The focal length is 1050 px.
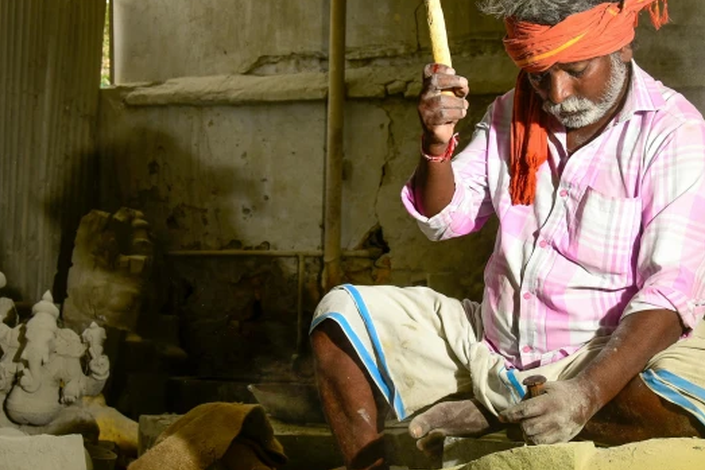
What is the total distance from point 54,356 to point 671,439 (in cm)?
363

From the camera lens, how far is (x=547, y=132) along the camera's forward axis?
3133 mm

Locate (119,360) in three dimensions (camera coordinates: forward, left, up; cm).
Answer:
(673, 150, -81)

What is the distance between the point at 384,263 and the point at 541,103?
392 centimetres

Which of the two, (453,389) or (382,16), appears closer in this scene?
(453,389)

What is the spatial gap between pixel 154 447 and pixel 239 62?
398cm

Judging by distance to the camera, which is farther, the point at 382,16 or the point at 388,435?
the point at 382,16

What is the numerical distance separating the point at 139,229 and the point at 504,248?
4.53m

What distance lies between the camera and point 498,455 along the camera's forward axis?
2.15 m

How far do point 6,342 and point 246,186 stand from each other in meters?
2.55

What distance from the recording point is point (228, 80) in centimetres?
741

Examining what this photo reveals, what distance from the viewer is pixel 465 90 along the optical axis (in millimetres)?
2924

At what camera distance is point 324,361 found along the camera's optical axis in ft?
10.2

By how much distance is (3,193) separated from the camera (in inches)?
265

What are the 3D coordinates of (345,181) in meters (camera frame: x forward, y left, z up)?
(7.11, 0.05, 0.37)

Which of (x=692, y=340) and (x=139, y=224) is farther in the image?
(x=139, y=224)

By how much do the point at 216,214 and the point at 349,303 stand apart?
4455mm

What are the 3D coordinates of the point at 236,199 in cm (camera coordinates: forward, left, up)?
(741, 82, 25)

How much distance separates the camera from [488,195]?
130 inches

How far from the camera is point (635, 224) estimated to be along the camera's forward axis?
2900 mm

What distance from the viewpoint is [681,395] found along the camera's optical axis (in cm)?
265

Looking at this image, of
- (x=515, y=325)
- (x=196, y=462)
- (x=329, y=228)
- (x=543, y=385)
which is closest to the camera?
(x=543, y=385)

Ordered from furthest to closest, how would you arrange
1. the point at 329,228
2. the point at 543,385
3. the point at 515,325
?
the point at 329,228 > the point at 515,325 > the point at 543,385
